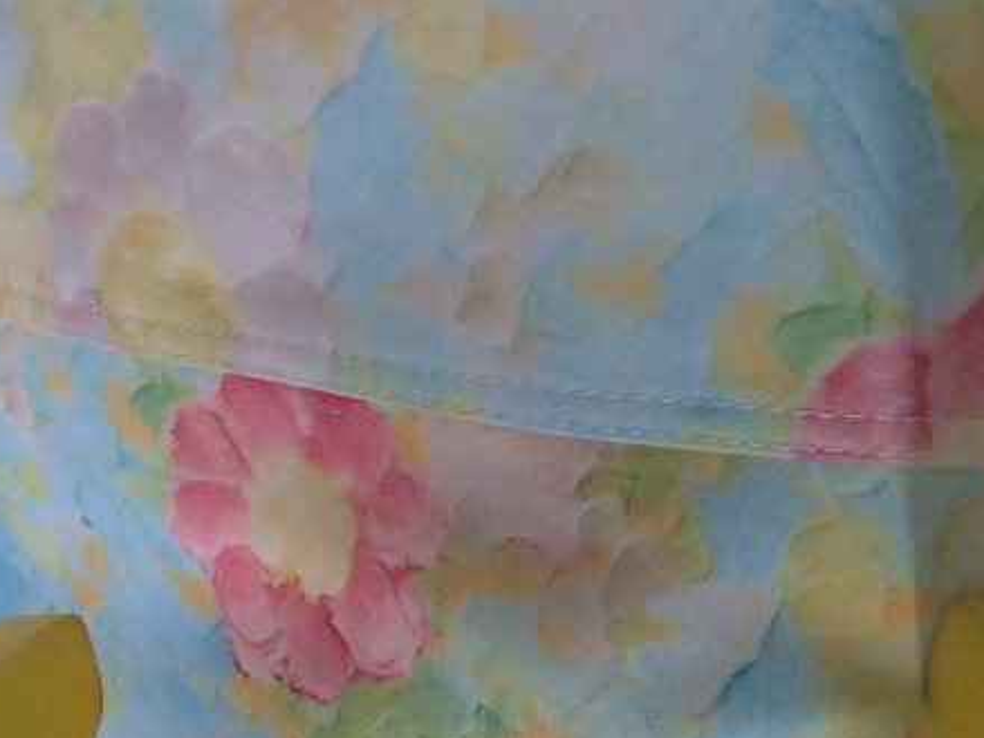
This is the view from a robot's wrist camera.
### how far in front of the tool tip is the cloth @ column 489, row 263, along the approach
I need it in m.
0.031 meters

### Please state the horizontal and vertical adjustment that aligns the gripper's axis with the cloth @ column 489, row 263. I need it in m.
left: 0.003 meters / up: 0.032 meters

